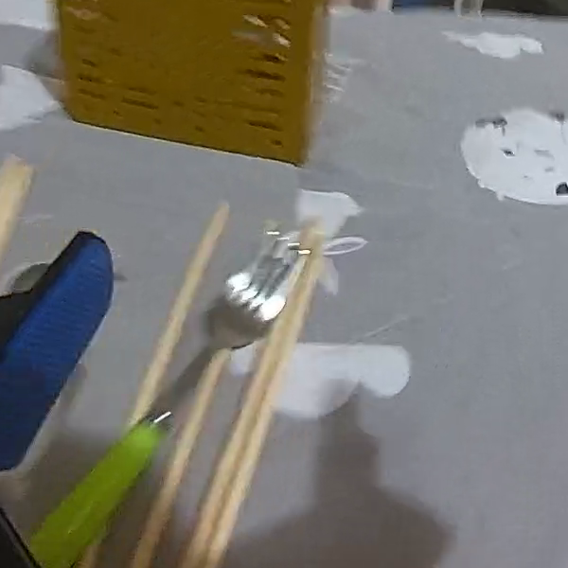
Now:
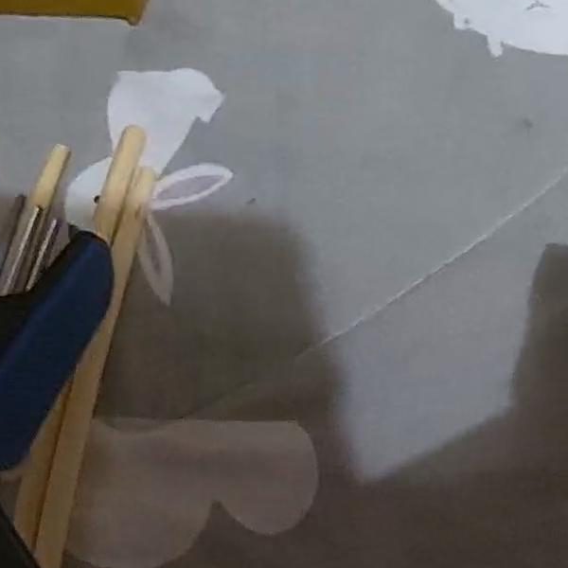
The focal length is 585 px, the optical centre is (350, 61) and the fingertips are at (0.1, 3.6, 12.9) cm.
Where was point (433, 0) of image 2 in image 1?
[468, 171]
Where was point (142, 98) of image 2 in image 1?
[315, 203]
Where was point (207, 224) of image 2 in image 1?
[355, 261]
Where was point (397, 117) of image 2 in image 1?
[449, 224]
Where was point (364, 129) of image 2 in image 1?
[433, 227]
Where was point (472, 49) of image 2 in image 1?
[488, 197]
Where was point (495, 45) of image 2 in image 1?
[500, 196]
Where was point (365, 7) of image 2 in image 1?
[432, 171]
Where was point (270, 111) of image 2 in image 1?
[384, 214]
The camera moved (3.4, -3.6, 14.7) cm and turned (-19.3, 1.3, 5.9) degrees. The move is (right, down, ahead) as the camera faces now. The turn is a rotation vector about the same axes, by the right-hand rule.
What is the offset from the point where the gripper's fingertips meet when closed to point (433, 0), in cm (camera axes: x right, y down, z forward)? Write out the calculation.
Same point in image 1: (468, 171)
Lens distortion: too large to triangulate
Depth by eye ≈ 18.1 cm
Right of the camera = (x − centre x) × depth ÷ focal length = (433 − 350) × 18.1 ÷ 585 = 2.6 cm
Down from the camera = (y − centre y) × depth ÷ focal length = (0 − 61) × 18.1 ÷ 585 = -1.9 cm
From the fingertips = (right, down, depth) − fingertips = (2.6, -1.9, 18.1) − (0.1, 3.6, 12.9) = (2.5, -5.5, 5.2) cm
Would closing now pinch that exact spot? no
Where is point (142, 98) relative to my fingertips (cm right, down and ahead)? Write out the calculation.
Same point in image 1: (315, 203)
Lens distortion: small
With the camera's turn undone = (315, 203) rotated by (19.3, -1.3, -5.9) degrees = (307, 7)
Shift in x = 307 − 142 = 165 px
Pixels from centre = 307 − 350 = -43 px
Depth = (focal length × move right − pixels from centre × move ahead) ÷ shift = (585 × 3.4 − (-43) × 14.7) ÷ 165 = (1989 − (-632.1)) ÷ 165 = 2621.1 ÷ 165 = 15.9 cm
Right of the camera ≈ -5.9 cm
Down from the camera ≈ 1.1 cm
From the fingertips = (right, down, depth) − fingertips = (-5.9, 1.1, 15.9) − (0.1, 3.6, 12.9) = (-6.0, -2.5, 3.0) cm
Would closing now pinch that exact spot? no
